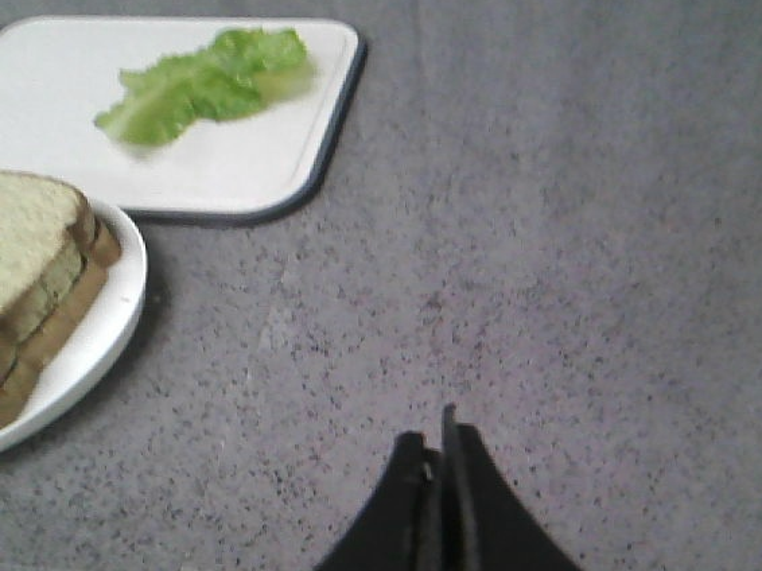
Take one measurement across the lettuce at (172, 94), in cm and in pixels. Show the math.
Physical size ≈ 14.6 cm
Edge pixels: (95, 120), (304, 50)
Size in the image = √((304 − 95)² + (120 − 50)²) = 220 px
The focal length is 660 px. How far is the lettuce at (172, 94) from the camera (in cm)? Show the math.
Depth = focal length × physical size / size in the image = 660 × 14.6 / 220 = 43.8 cm
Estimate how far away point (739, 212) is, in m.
0.376
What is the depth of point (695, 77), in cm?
46.9
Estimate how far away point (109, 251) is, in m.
0.361
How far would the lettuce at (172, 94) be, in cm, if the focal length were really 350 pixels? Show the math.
Depth = focal length × physical size / size in the image = 350 × 14.6 / 220 = 23.2 cm
